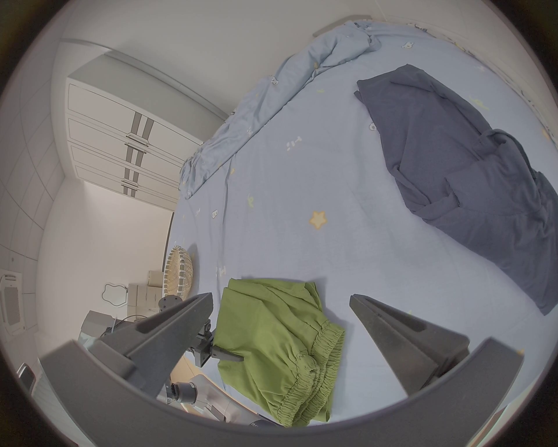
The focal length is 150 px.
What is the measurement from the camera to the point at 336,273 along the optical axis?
0.23 meters

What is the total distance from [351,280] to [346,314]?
53mm

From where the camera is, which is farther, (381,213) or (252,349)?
(252,349)

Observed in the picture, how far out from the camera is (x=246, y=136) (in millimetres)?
582

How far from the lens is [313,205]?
294mm

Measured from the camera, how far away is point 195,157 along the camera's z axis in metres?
1.00

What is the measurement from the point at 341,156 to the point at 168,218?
4112 mm

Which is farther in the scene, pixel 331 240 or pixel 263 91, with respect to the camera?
pixel 263 91

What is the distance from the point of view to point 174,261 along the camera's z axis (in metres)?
0.65

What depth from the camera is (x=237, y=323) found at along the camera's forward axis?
287 millimetres

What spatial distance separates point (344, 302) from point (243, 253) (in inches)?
10.70

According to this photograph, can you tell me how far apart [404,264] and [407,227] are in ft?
0.17

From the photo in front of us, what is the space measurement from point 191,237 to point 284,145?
628mm

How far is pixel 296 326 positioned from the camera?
0.706ft

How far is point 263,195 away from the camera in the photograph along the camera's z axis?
15.93 inches

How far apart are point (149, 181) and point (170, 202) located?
0.51 m

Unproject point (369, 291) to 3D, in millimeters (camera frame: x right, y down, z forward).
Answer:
(131, 98, 186)

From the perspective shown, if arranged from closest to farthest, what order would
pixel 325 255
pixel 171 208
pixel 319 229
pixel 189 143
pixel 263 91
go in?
pixel 325 255 → pixel 319 229 → pixel 263 91 → pixel 189 143 → pixel 171 208

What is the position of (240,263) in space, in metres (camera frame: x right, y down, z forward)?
(-0.100, 0.107, 0.389)

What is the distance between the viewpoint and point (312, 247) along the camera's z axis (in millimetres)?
270

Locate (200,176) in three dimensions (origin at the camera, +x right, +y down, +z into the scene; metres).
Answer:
(-0.463, -0.277, 0.812)

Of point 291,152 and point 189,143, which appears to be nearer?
point 291,152

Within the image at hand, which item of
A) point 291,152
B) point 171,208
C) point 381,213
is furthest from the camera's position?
point 171,208
